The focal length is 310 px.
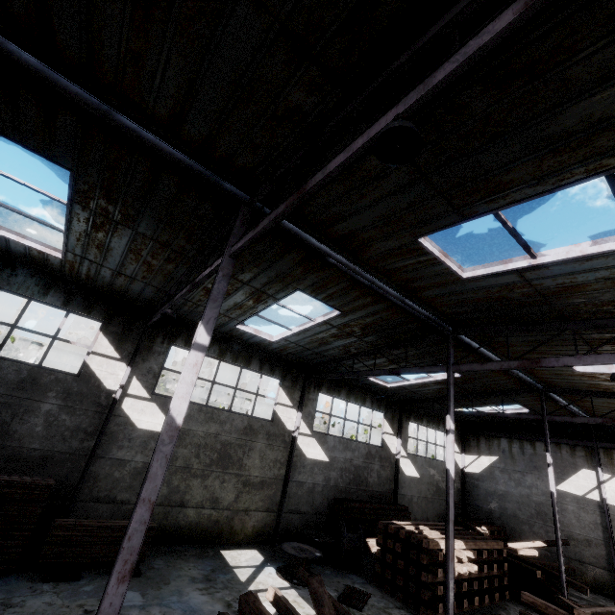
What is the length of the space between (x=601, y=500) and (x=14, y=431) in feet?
89.5

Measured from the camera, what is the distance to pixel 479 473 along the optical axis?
72.9ft

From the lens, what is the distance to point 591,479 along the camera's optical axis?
58.1ft

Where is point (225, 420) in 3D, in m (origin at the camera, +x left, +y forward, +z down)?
(3.54, 13.25, 4.87)

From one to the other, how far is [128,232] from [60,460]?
7.76 metres

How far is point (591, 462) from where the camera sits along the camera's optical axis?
1797 cm

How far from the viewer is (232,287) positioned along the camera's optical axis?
33.0 feet

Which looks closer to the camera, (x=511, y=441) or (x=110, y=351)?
(x=110, y=351)

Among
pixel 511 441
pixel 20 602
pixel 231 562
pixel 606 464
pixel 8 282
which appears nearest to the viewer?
pixel 20 602

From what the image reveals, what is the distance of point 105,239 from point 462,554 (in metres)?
15.7

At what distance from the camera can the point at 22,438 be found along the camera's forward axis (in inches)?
371

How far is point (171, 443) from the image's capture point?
4.70m

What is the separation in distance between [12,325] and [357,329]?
1151cm

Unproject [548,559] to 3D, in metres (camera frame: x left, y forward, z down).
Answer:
(-13.96, 17.83, 14.62)

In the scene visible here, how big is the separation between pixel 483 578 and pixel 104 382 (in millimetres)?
16274

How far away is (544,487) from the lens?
19.2 m

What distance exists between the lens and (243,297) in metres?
10.5

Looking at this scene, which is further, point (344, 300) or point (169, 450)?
point (344, 300)

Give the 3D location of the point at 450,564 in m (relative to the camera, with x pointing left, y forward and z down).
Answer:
(-3.71, 7.99, 6.68)

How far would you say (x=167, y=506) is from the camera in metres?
11.3

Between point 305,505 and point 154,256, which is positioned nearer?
point 154,256

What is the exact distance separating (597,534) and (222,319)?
2299cm

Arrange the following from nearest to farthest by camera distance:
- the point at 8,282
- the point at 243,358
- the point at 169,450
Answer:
the point at 169,450 → the point at 8,282 → the point at 243,358
